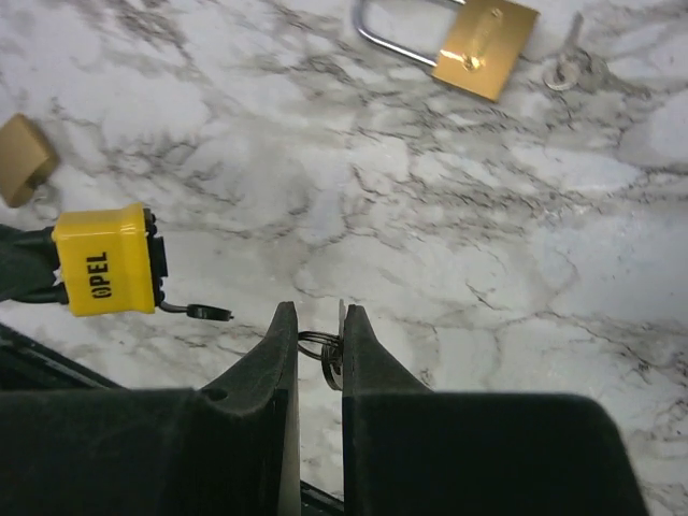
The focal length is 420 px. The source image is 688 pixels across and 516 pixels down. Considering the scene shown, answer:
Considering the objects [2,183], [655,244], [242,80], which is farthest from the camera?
[2,183]

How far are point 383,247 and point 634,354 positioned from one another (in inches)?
6.93

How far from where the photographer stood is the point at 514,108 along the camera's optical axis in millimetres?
270

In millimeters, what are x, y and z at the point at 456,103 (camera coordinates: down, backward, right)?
(-104, -278, 72)

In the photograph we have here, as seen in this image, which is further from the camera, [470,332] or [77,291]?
[470,332]

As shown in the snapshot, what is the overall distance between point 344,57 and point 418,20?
0.055m

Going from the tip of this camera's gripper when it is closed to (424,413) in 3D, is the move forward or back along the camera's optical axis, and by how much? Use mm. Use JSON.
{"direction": "back", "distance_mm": 116}

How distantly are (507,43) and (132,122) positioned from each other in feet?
0.943

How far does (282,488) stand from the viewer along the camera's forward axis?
0.207 feet

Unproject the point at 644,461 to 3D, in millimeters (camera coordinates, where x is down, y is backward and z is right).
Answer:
(131, -272, 194)

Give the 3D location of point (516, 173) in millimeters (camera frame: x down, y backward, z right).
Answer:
(-56, -274, 110)

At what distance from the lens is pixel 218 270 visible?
1.105ft

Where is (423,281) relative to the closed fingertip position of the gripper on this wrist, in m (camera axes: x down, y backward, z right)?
(-0.005, -0.147, 0.059)

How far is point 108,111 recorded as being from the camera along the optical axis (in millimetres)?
347

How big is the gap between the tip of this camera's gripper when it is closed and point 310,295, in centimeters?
17.1

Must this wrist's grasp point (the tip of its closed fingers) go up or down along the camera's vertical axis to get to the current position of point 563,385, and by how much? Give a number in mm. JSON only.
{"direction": "down", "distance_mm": 64}

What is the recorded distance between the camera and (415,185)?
0.291 meters

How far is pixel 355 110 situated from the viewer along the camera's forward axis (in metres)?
0.296

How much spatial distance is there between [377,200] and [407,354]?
0.112 meters

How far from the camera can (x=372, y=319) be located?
1.012 ft

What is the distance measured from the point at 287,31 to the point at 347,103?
7.0cm

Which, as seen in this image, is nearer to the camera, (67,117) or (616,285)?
(616,285)

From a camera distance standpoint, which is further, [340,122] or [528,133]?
[340,122]

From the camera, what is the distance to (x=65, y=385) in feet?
1.291

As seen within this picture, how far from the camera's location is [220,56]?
0.317 m

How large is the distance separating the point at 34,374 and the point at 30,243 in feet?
1.021

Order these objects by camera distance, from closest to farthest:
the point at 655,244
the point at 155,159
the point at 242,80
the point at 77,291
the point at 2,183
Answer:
1. the point at 77,291
2. the point at 655,244
3. the point at 242,80
4. the point at 155,159
5. the point at 2,183
